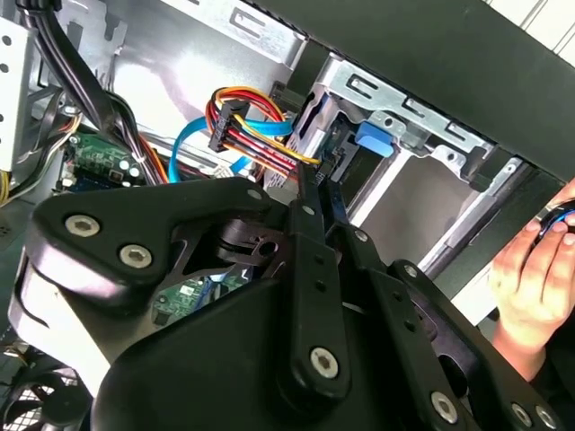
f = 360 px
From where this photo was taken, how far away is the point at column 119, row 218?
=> 3.0 inches
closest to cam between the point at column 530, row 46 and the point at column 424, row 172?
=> the point at column 530, row 46
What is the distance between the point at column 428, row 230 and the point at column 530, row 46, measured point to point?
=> 4.6 inches
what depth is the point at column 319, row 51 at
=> 4.9 inches
